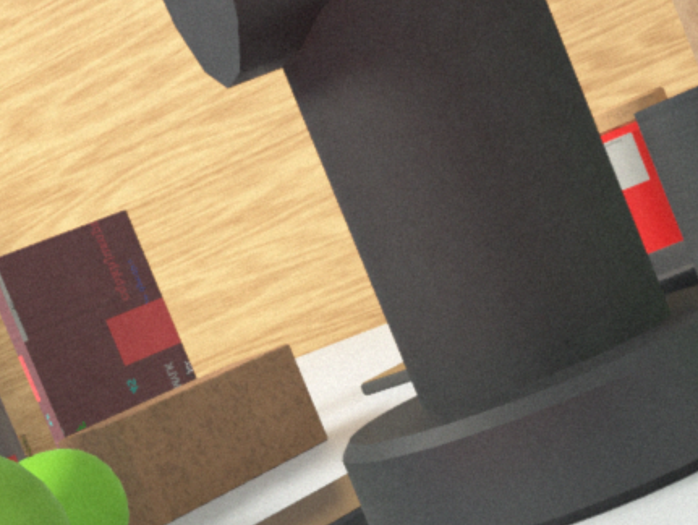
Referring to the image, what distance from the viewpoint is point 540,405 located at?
391 millimetres

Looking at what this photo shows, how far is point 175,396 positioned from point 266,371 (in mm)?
58

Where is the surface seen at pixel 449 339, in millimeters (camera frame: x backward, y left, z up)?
(-426, -27, -21)

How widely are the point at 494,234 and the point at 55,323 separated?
546 millimetres

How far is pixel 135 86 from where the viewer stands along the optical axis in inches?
69.79

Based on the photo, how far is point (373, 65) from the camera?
16.55 inches

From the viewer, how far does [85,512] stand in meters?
0.649

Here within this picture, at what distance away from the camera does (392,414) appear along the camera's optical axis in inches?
18.83

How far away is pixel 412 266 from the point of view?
428 mm

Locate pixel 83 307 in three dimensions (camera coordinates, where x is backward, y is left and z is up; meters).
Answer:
(-0.926, 0.157, -0.026)

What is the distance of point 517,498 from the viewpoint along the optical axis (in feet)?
1.294

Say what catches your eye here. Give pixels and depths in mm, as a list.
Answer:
- box (206, 436): 763 mm

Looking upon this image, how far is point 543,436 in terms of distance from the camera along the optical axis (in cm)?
39.1
